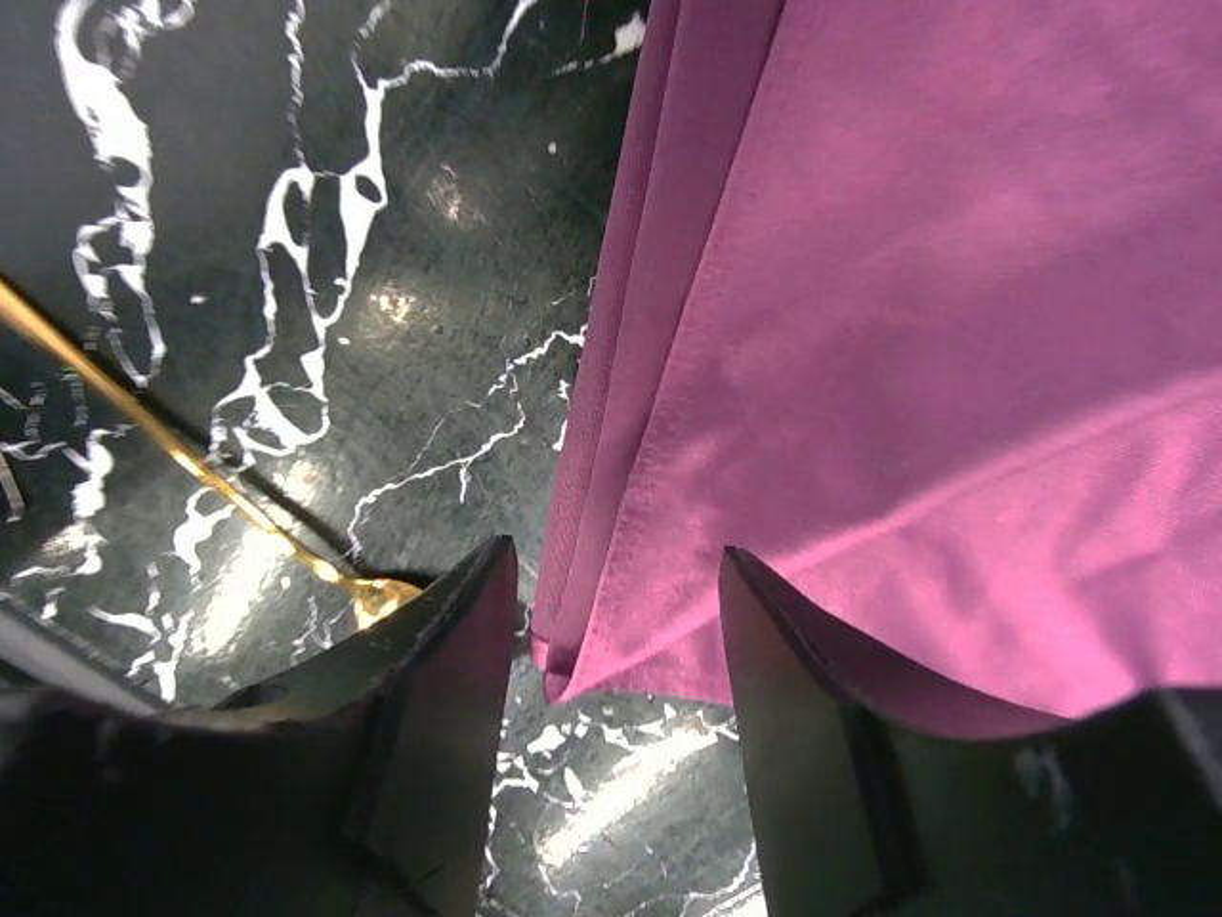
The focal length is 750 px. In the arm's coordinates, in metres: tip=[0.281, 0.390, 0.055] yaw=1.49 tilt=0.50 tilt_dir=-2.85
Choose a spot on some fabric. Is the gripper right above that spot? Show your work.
Fabric: at (902, 358)
Where the gripper would land: (642, 484)
Offset right in the picture ≈ 0.056 m
Offset up in the picture ≈ 0.035 m
Picture right, in the arm's axes = (cos(yaw), sin(yaw)) = (cos(1.49), sin(1.49)) = (0.081, 0.997)
Picture up, in the arm's axes = (-sin(yaw), cos(yaw)) = (-0.997, 0.081)
Move = offset right * picture right + offset up * picture up = 0.056 * (0.081, 0.997) + 0.035 * (-0.997, 0.081) = (-0.030, 0.059) m
New position = tip + move = (0.281, 0.390) + (-0.030, 0.059) = (0.251, 0.449) m
Distance to move = sqrt((-0.030)^2 + 0.059^2) = 0.066 m
Lined up (within 0.02 m)? 0.066 >= 0.02, so no
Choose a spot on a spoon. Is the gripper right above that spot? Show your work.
Spoon: at (375, 597)
Where the gripper would land: (642, 484)
Offset right in the picture ≈ -0.078 m
Offset up in the picture ≈ -0.041 m
Picture right, in the arm's axes = (cos(yaw), sin(yaw)) = (cos(1.49), sin(1.49)) = (0.081, 0.997)
Picture up, in the arm's axes = (-sin(yaw), cos(yaw)) = (-0.997, 0.081)
Move = offset right * picture right + offset up * picture up = -0.078 * (0.081, 0.997) + (-0.041) * (-0.997, 0.081) = (0.035, -0.081) m
New position = tip + move = (0.281, 0.390) + (0.035, -0.081) = (0.316, 0.309) m
Distance to move = sqrt(0.035^2 + (-0.081)^2) = 0.088 m
Lined up (within 0.02 m)? 0.088 >= 0.02, so no
